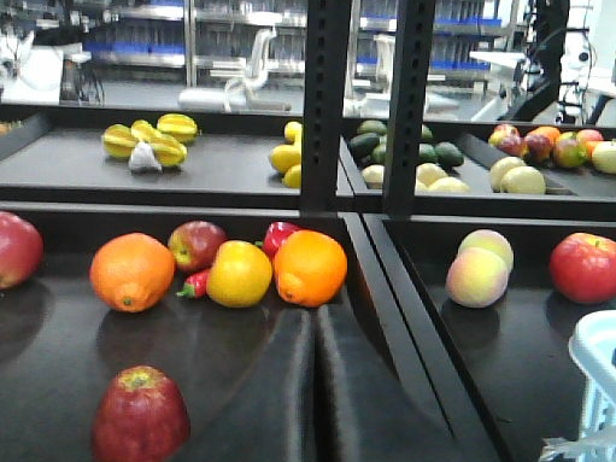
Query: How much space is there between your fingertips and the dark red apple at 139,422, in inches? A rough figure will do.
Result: Roughly 14 in
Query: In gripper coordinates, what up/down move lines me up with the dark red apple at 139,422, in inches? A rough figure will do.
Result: Down 9 in
